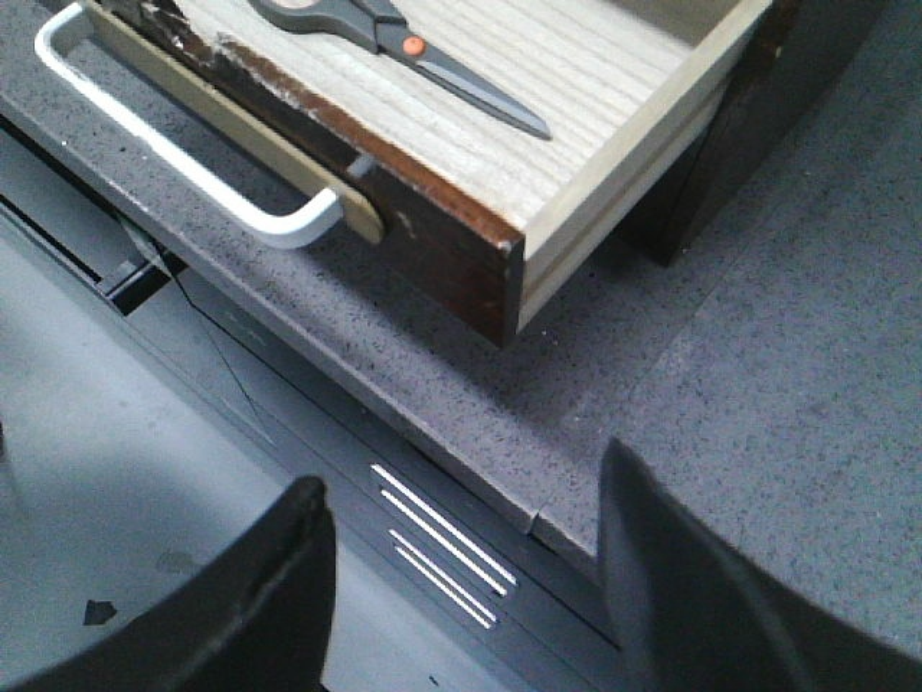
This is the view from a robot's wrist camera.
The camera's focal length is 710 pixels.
Input: whats the distance gripper tips -> the scissors
I need it in cm. Just the number.
Output: 29.1
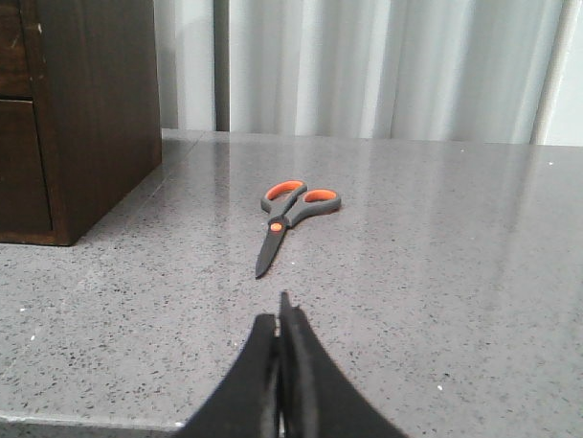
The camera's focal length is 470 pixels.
Input: whats the distance gripper tips -> the drawer at x=7, y=181
I need it in cm. Just the number.
Output: 31.2
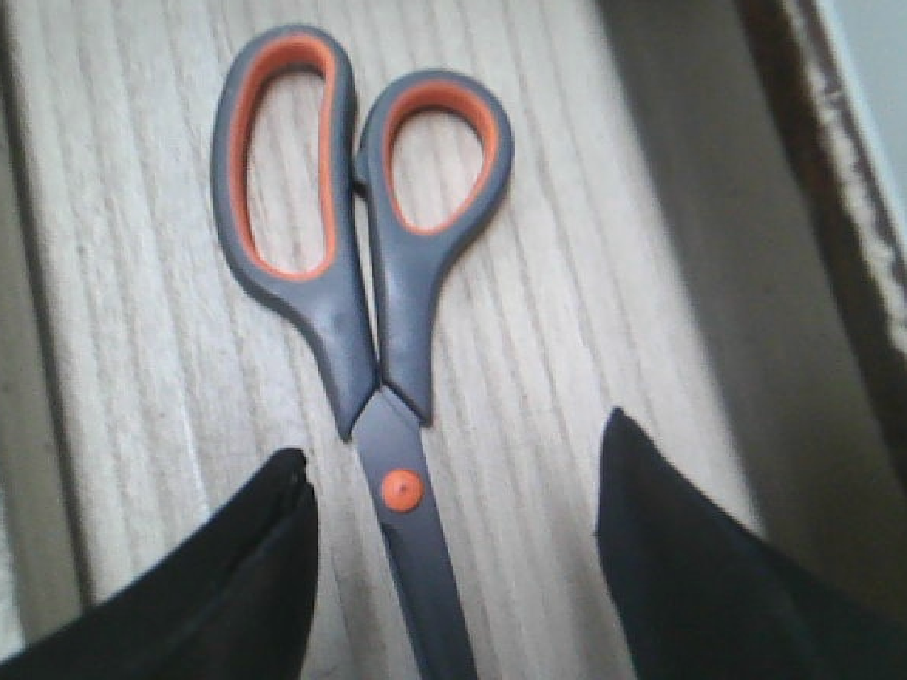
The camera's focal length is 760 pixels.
Input: whats the distance gripper tips -> the scissors
I need it in cm. Just the number.
Output: 7.5
